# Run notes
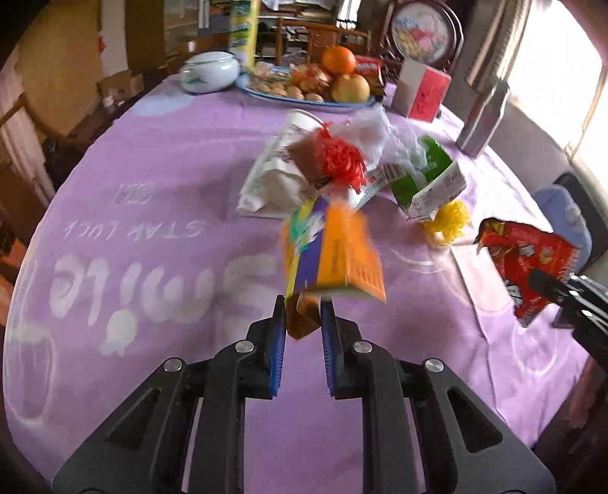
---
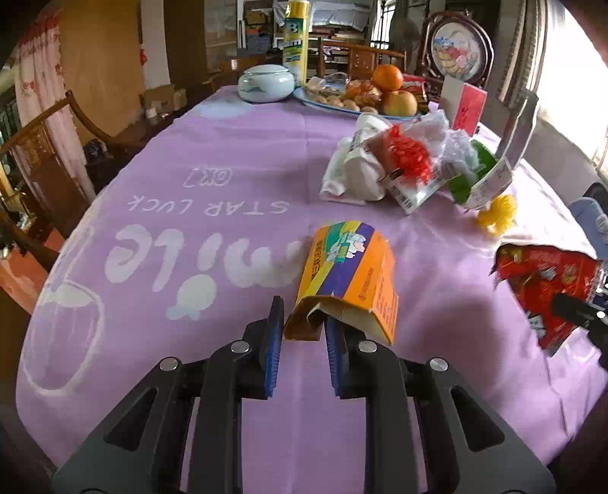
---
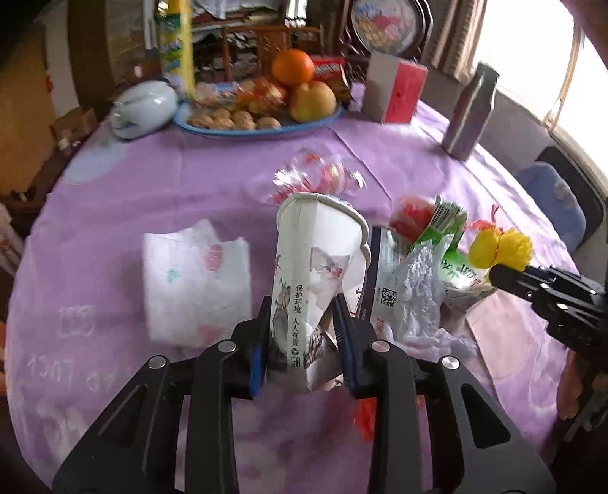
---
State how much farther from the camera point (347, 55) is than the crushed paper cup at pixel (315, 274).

~276 mm

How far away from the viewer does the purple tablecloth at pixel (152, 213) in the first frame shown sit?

~197 mm

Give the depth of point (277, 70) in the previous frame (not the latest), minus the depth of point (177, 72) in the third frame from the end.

-835 mm

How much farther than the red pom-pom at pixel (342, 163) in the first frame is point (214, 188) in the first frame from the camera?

~37 mm

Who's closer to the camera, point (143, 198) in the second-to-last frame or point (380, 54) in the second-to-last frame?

point (143, 198) in the second-to-last frame

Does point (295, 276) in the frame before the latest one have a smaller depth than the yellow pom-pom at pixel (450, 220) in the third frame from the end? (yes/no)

yes

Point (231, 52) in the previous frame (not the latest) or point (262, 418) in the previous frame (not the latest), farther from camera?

point (231, 52) in the previous frame (not the latest)

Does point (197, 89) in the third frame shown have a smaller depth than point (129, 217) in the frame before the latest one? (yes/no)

no

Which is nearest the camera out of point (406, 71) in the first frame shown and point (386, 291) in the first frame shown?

point (386, 291) in the first frame shown

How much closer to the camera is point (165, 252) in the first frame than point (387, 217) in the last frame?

61 mm

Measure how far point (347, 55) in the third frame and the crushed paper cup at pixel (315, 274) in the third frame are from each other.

~503 mm

